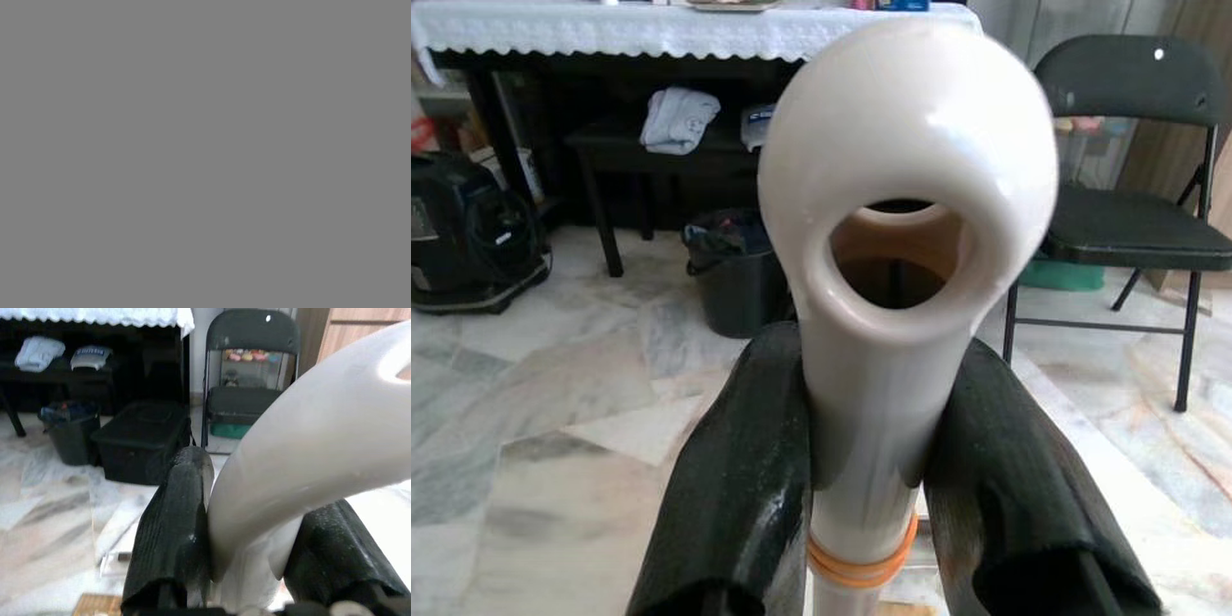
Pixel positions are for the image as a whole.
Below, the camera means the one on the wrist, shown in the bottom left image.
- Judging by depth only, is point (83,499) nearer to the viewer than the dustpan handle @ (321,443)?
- No.
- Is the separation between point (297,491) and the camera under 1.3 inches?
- No.
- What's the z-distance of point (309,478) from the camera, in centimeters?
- Depth: 6.5 centimeters.
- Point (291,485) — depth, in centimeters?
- 6.8 centimeters from the camera.
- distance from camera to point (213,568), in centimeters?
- It's roughly 6.7 centimeters from the lens.
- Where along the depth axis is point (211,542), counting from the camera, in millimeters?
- The depth is 65 millimeters.
